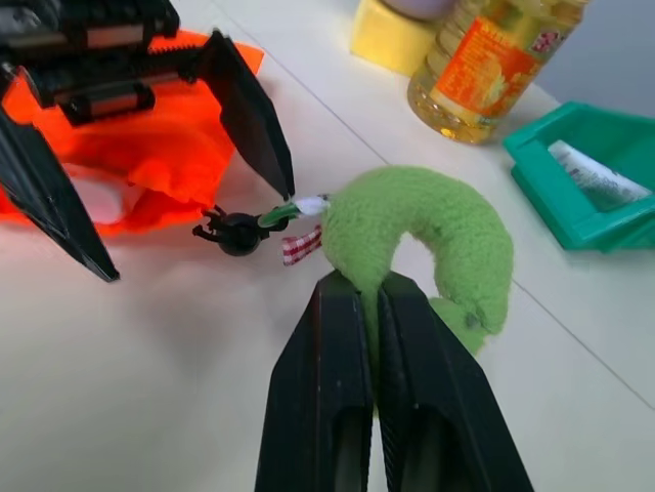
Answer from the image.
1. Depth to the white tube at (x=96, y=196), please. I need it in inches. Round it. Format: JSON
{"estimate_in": 7}
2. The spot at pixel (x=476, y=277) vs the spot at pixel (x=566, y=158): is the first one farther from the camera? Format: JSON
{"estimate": false}
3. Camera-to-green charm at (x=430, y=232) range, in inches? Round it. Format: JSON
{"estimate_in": 4}
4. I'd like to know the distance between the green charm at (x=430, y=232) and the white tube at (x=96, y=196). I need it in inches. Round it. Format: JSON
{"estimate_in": 6}
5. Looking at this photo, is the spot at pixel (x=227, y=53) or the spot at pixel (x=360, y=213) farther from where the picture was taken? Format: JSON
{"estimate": "spot at pixel (x=227, y=53)"}
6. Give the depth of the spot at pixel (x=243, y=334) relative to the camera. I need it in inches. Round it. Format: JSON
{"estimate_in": 8}
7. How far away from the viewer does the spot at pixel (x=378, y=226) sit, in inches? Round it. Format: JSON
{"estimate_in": 3}
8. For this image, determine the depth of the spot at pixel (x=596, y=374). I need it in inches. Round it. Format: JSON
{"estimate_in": 10}
